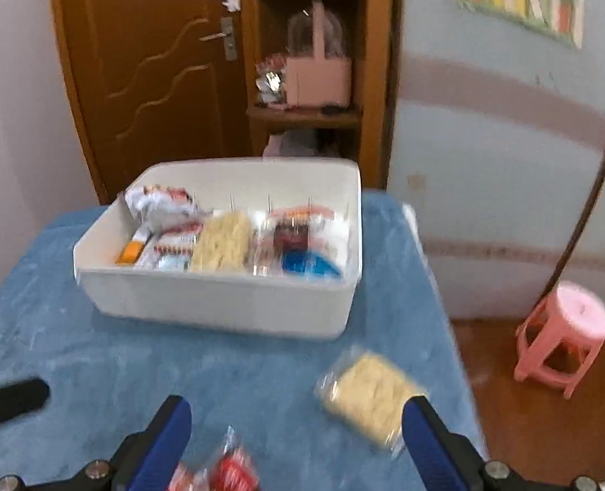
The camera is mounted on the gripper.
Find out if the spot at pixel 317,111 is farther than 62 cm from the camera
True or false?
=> true
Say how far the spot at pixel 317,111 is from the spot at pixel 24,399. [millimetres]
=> 906 mm
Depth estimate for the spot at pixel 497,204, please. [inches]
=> 34.9 in
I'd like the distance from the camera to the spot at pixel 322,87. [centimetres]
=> 86.5 cm
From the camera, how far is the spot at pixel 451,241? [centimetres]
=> 97.8 cm
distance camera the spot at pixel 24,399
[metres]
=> 0.103 m
